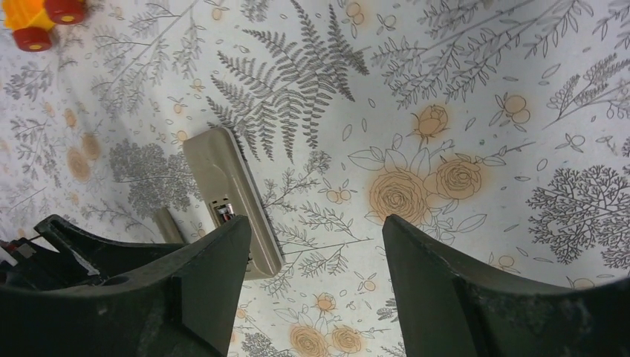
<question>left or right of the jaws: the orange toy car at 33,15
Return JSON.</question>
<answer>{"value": "left"}</answer>
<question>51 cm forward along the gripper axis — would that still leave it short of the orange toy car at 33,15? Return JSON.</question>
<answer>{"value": false}</answer>
